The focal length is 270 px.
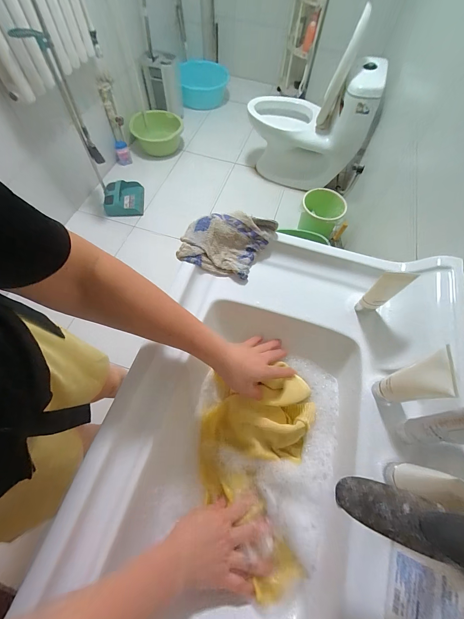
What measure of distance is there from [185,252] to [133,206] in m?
1.463

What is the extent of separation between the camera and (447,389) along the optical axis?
0.301m

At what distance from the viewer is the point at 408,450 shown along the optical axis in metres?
0.387

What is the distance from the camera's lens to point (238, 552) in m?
0.398

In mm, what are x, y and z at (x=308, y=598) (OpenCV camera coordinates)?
(105, 395, 372)

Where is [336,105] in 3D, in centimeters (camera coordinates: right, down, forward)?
(56.6, -111.1, 143.9)

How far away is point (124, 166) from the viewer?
1.910 metres

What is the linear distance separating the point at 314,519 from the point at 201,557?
0.585 feet

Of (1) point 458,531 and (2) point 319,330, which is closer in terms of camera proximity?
(1) point 458,531

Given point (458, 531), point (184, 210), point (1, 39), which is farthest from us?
point (184, 210)

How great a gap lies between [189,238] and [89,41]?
4.872ft

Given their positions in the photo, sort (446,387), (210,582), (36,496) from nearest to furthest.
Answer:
(446,387), (210,582), (36,496)

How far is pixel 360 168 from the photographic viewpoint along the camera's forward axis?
144.1 centimetres

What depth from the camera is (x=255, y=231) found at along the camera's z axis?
1.716 ft

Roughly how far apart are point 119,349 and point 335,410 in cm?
81.5

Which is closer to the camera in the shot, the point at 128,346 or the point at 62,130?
the point at 128,346

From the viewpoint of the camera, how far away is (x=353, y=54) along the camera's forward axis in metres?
1.184

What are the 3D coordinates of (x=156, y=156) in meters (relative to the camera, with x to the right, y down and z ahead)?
(-0.572, -1.157, 1.991)

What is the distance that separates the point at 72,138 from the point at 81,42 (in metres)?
0.409

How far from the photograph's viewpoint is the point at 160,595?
303 millimetres

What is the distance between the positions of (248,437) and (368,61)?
5.529ft

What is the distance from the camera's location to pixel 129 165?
190.6cm

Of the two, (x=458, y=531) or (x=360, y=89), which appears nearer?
(x=458, y=531)
